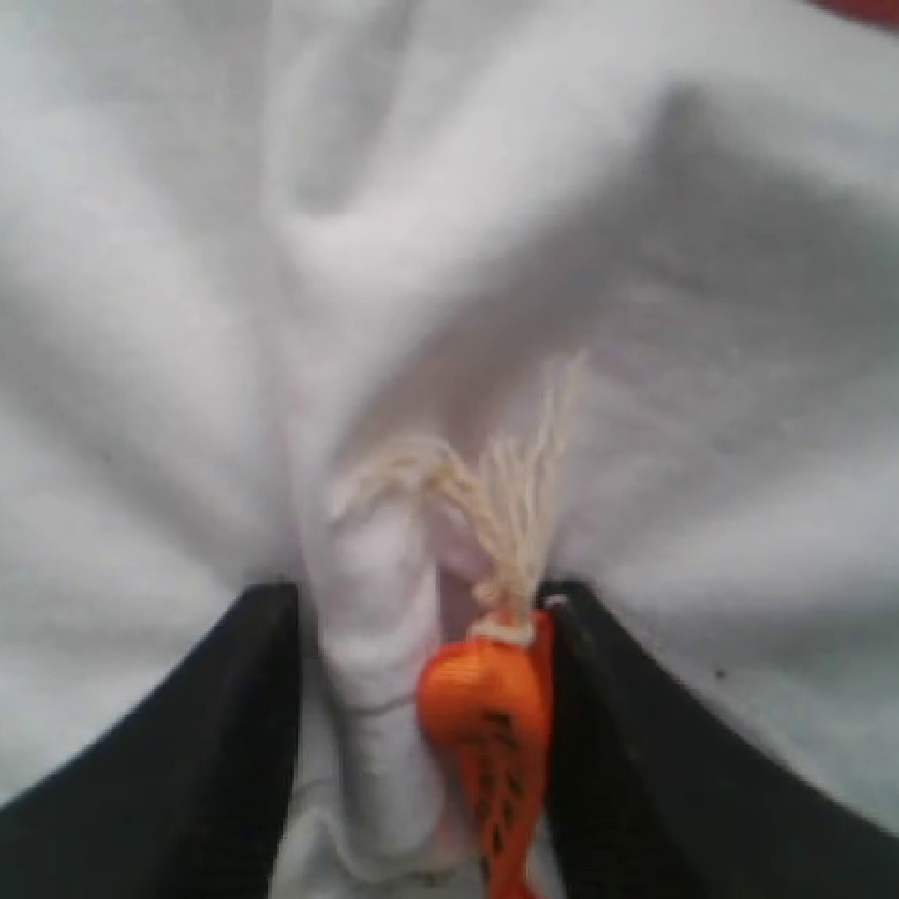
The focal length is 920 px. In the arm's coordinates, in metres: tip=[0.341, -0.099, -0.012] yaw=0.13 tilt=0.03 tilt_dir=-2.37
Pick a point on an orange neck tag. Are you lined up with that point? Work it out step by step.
Orange neck tag: pixel (486, 733)
Going straight down, the gripper lands at: (425, 654)
Gap right in the image ≈ 0.006 m
Gap up in the image ≈ 0.003 m
Image right, in the arm's axes = (cos(yaw), sin(yaw)) = (cos(0.13), sin(0.13)) = (0.992, 0.130)
Image up, in the arm's axes = (-sin(yaw), cos(yaw)) = (-0.130, 0.992)
Move = gap right * image right + gap up * image up = 0.006 * (0.992, 0.130) + 0.003 * (-0.130, 0.992) = (0.006, 0.004) m
Goal = tip + move = (0.341, -0.099) + (0.006, 0.004) = (0.347, -0.095) m
Length of the move = sqrt(0.006^2 + 0.004^2) = 0.007 m
Lined up (within 0.02 m)? 0.007 < 0.02, so yes
